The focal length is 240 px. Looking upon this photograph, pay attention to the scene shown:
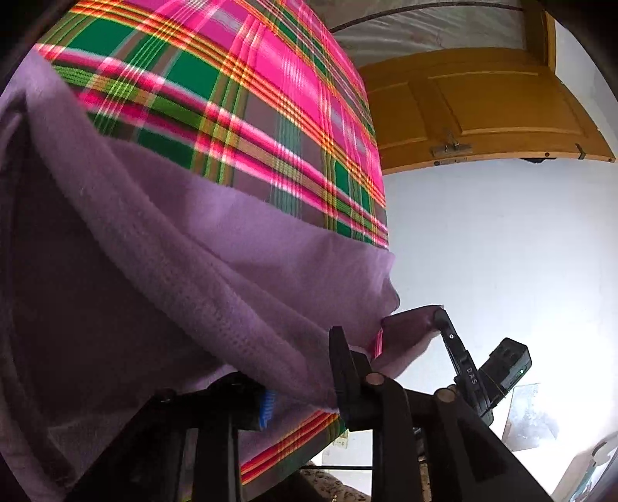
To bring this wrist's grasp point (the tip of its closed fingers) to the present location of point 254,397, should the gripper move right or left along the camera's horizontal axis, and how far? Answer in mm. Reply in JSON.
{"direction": "left", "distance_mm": 19}

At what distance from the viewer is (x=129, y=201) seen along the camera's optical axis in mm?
76

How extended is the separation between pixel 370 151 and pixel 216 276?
0.398m

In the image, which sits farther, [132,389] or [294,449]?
[294,449]

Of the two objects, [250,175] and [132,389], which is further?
[250,175]

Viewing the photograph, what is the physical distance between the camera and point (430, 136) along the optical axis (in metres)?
0.816

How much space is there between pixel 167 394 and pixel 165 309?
0.035 meters

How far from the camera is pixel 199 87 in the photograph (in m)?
0.103

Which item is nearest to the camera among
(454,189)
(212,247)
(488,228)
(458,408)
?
(458,408)

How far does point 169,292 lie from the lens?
0.282 feet

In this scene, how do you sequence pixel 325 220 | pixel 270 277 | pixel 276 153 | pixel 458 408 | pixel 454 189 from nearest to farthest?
1. pixel 458 408
2. pixel 270 277
3. pixel 276 153
4. pixel 325 220
5. pixel 454 189

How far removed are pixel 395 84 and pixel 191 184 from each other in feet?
4.872

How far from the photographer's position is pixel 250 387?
0.081m

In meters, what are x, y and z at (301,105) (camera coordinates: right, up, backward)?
(-0.005, 0.173, -0.202)

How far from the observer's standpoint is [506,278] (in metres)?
0.799

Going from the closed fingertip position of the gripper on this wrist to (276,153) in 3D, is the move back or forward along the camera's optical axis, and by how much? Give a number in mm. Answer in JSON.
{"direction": "forward", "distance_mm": 35}

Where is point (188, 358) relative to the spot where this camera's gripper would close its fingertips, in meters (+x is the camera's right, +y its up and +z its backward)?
(-0.054, -0.006, 0.036)

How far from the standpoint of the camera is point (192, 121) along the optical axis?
10.4cm

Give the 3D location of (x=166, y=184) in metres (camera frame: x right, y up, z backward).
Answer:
(-0.066, 0.041, -0.092)

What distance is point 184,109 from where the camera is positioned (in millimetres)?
98

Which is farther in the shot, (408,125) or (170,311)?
(408,125)

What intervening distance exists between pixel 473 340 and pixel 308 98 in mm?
1130

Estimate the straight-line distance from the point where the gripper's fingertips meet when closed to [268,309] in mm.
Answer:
25

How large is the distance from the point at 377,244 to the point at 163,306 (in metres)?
0.328

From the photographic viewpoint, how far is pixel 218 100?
4.61 inches

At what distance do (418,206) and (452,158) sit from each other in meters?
0.356

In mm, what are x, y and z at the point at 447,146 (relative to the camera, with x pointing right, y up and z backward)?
(595, 523, -756)
